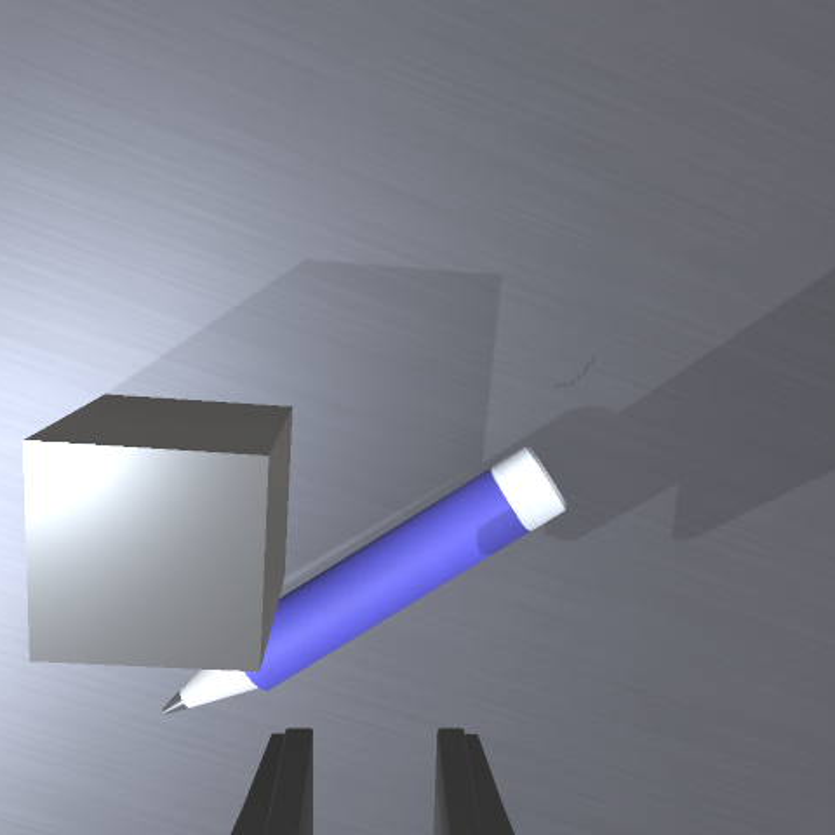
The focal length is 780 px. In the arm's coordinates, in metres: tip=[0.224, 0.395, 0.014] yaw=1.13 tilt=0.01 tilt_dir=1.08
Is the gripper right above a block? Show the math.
Block: at (157, 533)
Where the gripper would land: (374, 635)
Error right in the picture ≈ -0.041 m
Error up in the picture ≈ 0.045 m
Picture right, in the arm's axes = (cos(yaw), sin(yaw)) = (cos(1.13), sin(1.13)) = (0.427, 0.904)
Picture up, in the arm's axes = (-sin(yaw), cos(yaw)) = (-0.904, 0.427)
Move = error right · picture right + error up · picture up = -0.041 · (0.427, 0.904) + 0.045 · (-0.904, 0.427) = (-0.058, -0.018) m
New position = tip + move = (0.224, 0.395) + (-0.058, -0.018) = (0.166, 0.377) m
Distance to move = √((-0.058)² + (-0.018)²) = 0.061 m
Lined up (within 0.02 m)? 0.061 ≥ 0.02, so no
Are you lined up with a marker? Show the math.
Marker: at (392, 574)
Where the gripper would land: (374, 635)
Error right in the picture ≈ 0.004 m
Error up in the picture ≈ 0.024 m
Picture right, in the arm's axes = (cos(yaw), sin(yaw)) = (cos(1.13), sin(1.13)) = (0.427, 0.904)
Picture up, in the arm's axes = (-sin(yaw), cos(yaw)) = (-0.904, 0.427)
Move = error right · picture right + error up · picture up = 0.004 · (0.427, 0.904) + 0.024 · (-0.904, 0.427) = (-0.020, 0.014) m
New position = tip + move = (0.224, 0.395) + (-0.020, 0.014) = (0.204, 0.409) m
Distance to move = √((-0.020)² + 0.014²) = 0.024 m
Lined up (within 0.02 m)? 0.024 ≥ 0.02, so no
